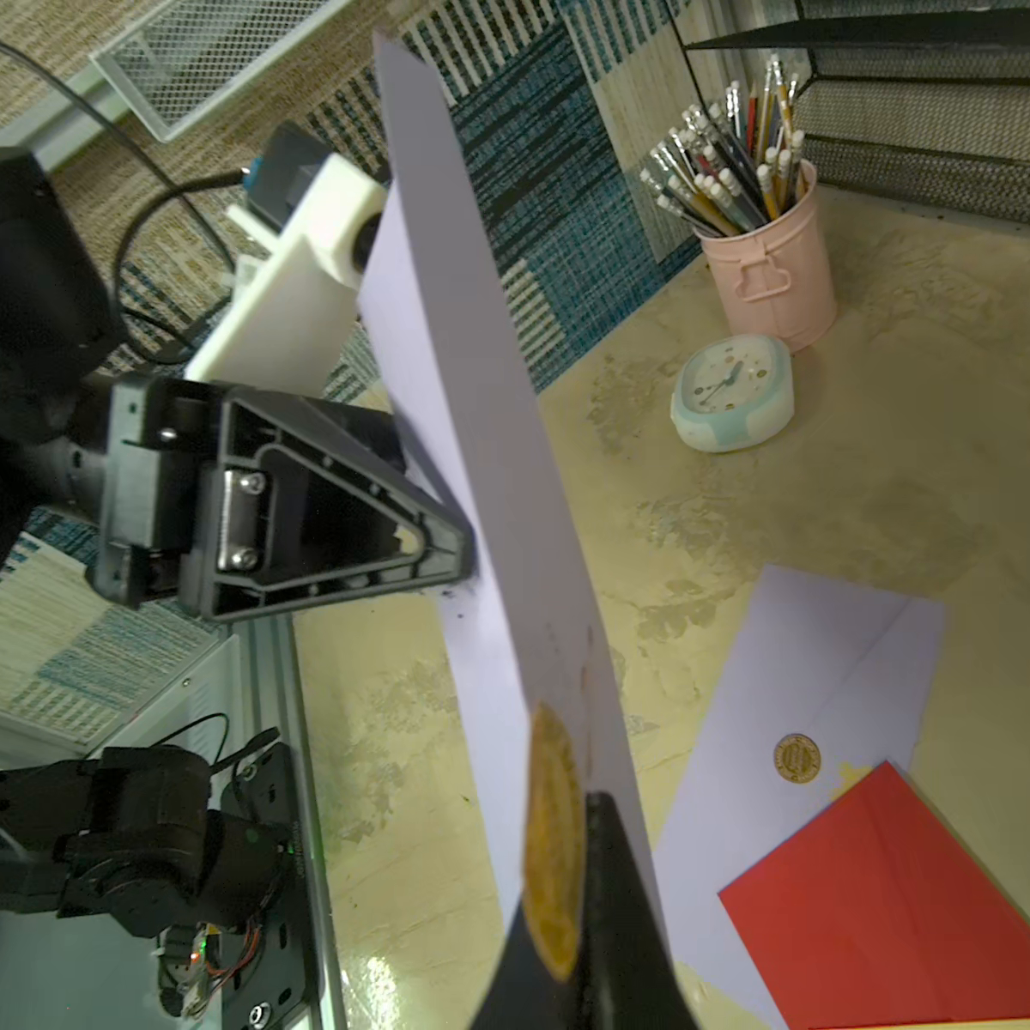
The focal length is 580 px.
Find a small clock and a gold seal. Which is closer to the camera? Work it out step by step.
Small clock: pixel (733, 391), depth ≈ 46.1 cm
Gold seal: pixel (796, 748), depth ≈ 32.9 cm
Compare the depths: 32.9 < 46.1
Closer to the camera: gold seal
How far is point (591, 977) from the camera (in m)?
0.063
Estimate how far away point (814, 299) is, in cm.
47.7
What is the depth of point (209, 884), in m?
0.382
